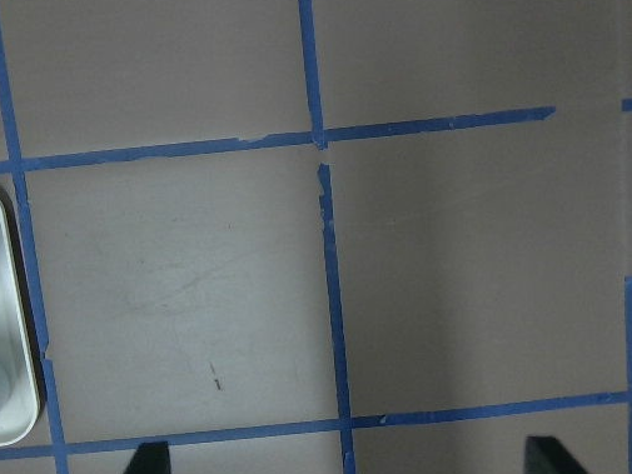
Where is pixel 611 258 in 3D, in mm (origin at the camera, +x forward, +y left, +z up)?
(476, -240, -17)

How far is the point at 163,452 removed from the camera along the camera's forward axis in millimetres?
141

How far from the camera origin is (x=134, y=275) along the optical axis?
467mm

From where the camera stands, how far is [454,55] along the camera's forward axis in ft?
1.48

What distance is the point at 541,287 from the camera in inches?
18.81

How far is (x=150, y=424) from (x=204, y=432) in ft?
0.15

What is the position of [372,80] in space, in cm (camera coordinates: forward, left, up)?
(45.3, -4.4, 12.2)

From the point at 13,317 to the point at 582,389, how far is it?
47.5cm

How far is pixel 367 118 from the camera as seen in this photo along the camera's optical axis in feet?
1.50

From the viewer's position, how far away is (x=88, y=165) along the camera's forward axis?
455 mm

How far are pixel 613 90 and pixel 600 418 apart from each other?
270 millimetres

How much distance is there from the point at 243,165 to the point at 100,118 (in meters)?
0.12

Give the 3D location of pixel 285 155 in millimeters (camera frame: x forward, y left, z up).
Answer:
(458, 24, 64)

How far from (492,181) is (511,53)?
0.10 metres

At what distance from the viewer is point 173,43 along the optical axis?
1.459 ft

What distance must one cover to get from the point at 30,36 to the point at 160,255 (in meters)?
0.20

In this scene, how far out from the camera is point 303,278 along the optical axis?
1.546ft

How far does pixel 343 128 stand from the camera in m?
0.46
